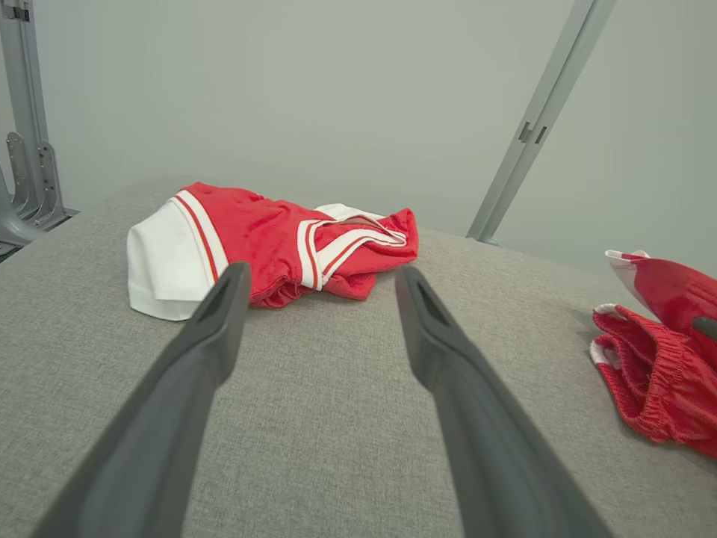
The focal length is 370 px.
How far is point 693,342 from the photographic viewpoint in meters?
0.29

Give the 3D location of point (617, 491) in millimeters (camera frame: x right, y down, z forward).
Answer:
(161, 139, 244)

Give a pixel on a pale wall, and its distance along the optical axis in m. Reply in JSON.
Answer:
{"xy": [281, 90], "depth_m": 0.660}

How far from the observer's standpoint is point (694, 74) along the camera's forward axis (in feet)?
2.25

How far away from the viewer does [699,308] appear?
0.30 metres

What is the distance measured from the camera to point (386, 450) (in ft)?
0.72

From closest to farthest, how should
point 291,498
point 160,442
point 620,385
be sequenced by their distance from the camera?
1. point 160,442
2. point 291,498
3. point 620,385

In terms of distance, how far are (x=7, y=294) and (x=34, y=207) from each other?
698 millimetres

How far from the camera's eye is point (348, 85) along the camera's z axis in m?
0.66

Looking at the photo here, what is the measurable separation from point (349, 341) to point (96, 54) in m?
0.74

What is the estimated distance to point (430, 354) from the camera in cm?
8.2

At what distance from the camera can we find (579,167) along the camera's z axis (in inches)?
30.46

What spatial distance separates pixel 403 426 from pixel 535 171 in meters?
0.70

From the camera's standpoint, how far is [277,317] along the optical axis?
27.5cm

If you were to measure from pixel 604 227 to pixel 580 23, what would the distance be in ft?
1.37

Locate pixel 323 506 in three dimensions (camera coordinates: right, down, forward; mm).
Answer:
(-18, 123, 188)

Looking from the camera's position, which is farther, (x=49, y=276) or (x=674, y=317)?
(x=674, y=317)

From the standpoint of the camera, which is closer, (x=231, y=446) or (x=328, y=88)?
(x=231, y=446)
